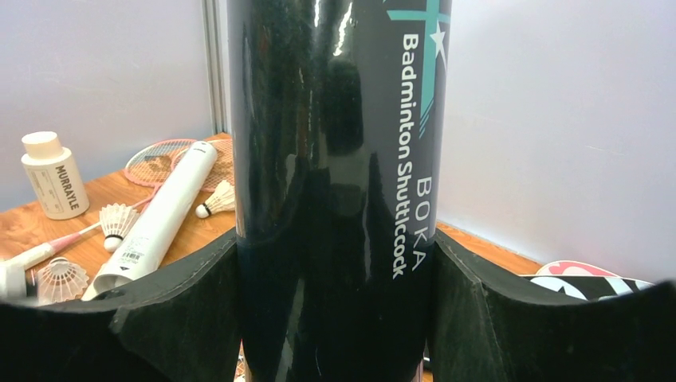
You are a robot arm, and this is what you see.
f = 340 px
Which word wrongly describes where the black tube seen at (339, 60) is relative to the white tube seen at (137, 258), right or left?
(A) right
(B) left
B
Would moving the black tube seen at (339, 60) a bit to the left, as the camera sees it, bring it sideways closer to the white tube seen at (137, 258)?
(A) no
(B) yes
B
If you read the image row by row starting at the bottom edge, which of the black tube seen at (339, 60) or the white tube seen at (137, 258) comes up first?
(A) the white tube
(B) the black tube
A
